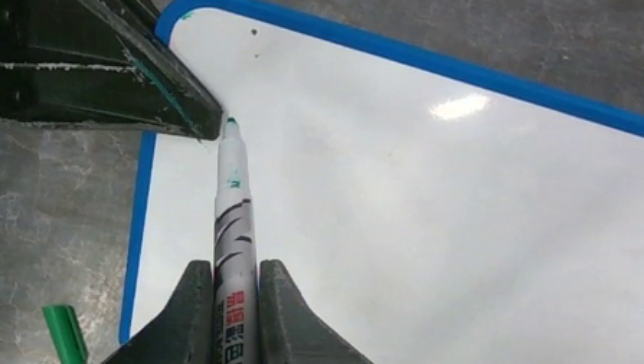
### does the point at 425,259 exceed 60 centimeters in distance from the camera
no

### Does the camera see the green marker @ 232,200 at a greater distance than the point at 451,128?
no

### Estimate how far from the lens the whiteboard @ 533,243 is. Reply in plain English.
About 25.8 centimeters from the camera.

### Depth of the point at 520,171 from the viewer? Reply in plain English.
Its depth is about 23.9 centimeters.

